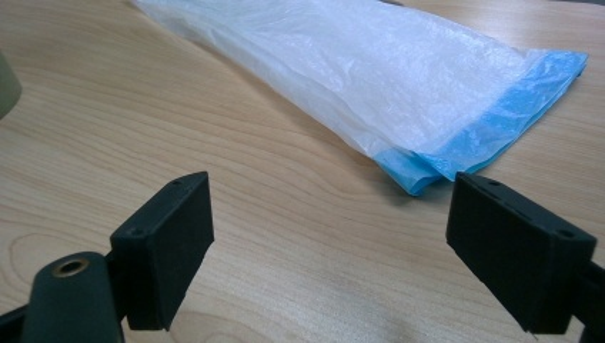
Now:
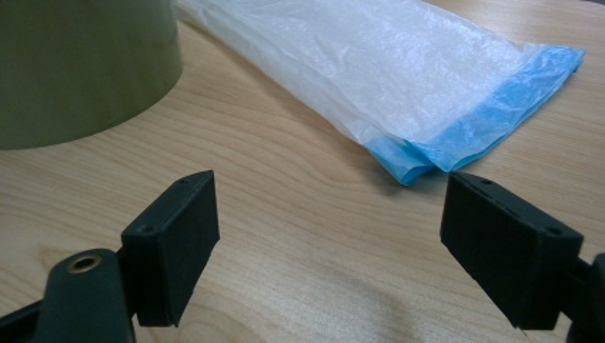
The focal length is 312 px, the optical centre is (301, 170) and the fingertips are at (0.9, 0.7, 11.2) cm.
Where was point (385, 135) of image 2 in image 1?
[393, 147]
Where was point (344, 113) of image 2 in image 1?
[352, 127]
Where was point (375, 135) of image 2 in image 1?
[383, 147]
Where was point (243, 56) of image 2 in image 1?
[251, 73]
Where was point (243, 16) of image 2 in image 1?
[250, 34]
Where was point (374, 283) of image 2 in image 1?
[388, 292]
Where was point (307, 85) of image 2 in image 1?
[315, 100]
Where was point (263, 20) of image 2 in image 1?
[270, 38]
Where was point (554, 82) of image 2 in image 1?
[558, 87]
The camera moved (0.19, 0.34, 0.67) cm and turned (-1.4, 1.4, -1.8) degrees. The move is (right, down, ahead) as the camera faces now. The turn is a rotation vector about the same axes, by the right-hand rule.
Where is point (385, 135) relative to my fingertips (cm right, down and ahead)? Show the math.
Match in image 1: (393, 147)
Lens distortion: small
With the camera's turn undone = (393, 147) rotated by (1.4, -1.4, 1.8) degrees = (386, 142)
Disparity in y = 142 - 135 = 7 px, too small to triangulate
Estimated depth ≈ 17.0 cm
Right of the camera = (x - centre x) · depth / focal length = (385 - 301) · 17.0 / 312 = 4.6 cm
Down from the camera = (y - centre y) · depth / focal length = (135 - 170) · 17.0 / 312 = -1.9 cm
Offset = (right, down, depth) - fingertips = (4.6, -1.9, 17.0) - (0.9, 0.7, 11.2) = (3.7, -2.6, 5.8) cm
Is that point where the fingertips would close? no
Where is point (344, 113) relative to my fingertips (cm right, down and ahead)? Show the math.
Match in image 1: (352, 127)
Lens distortion: small
With the camera's turn undone = (352, 127) rotated by (1.4, -1.4, 1.8) degrees = (346, 121)
Disparity in y = 121 - 113 = 8 px, too small to triangulate
Estimated depth ≈ 19.3 cm
Right of the camera = (x - centre x) · depth / focal length = (344 - 301) · 19.3 / 312 = 2.7 cm
Down from the camera = (y - centre y) · depth / focal length = (113 - 170) · 19.3 / 312 = -3.5 cm
Offset = (right, down, depth) - fingertips = (2.7, -3.5, 19.3) - (0.9, 0.7, 11.2) = (1.8, -4.2, 8.1) cm
Is that point where the fingertips would close? no
